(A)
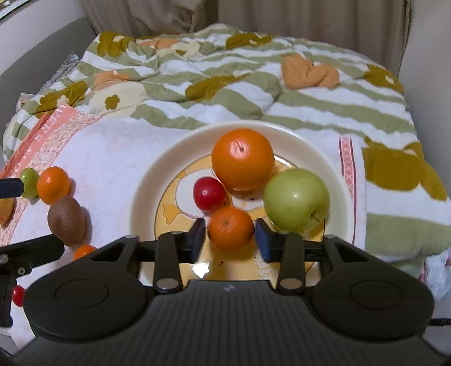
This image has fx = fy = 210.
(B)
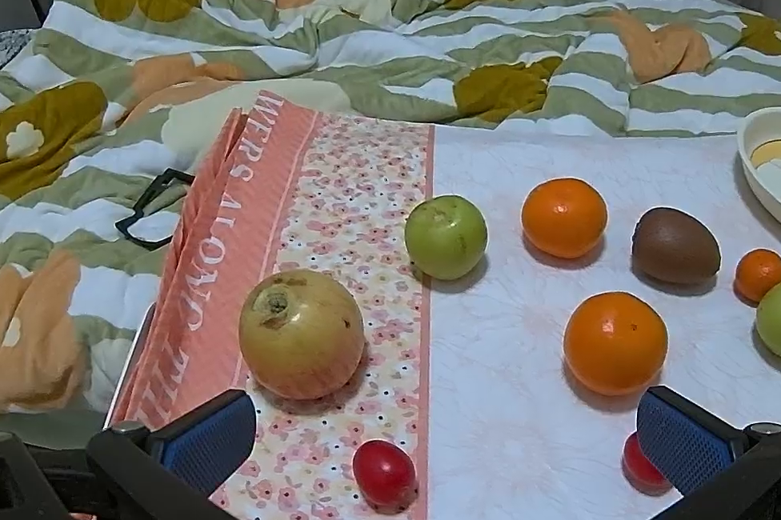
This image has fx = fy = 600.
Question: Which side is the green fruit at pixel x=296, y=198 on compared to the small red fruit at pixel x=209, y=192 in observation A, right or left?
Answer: right

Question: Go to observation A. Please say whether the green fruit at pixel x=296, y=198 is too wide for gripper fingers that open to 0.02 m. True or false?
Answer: true

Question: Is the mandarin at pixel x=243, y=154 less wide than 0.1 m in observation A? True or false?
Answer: true

